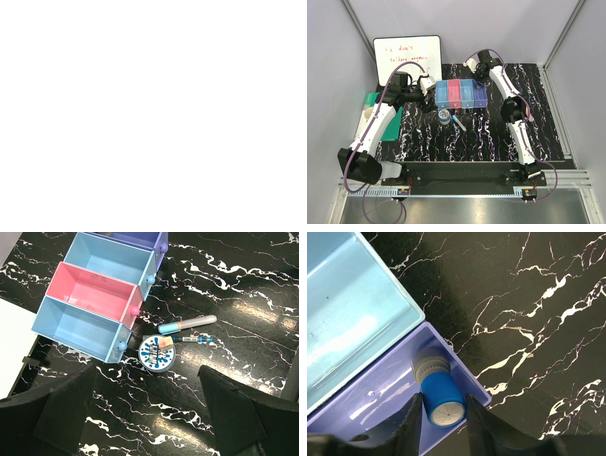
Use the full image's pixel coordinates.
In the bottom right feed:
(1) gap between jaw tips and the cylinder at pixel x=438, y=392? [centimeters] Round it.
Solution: 2 cm
